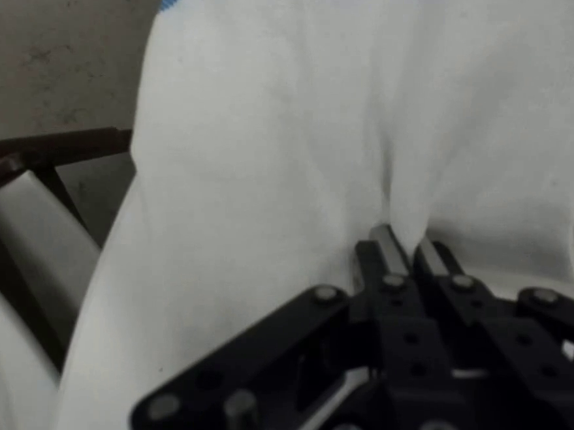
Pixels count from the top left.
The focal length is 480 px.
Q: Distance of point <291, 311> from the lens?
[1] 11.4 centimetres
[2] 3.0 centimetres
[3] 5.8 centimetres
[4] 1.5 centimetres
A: [1] 11.4 centimetres
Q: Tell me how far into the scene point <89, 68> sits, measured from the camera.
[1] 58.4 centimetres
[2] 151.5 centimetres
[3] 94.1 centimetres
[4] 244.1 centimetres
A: [3] 94.1 centimetres
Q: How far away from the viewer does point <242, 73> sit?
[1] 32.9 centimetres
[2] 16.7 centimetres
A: [2] 16.7 centimetres
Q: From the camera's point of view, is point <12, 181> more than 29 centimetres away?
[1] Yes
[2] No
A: [1] Yes
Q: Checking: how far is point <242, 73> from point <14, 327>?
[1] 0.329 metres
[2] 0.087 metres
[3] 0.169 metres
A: [1] 0.329 metres
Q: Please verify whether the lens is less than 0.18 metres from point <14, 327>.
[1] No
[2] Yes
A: [1] No
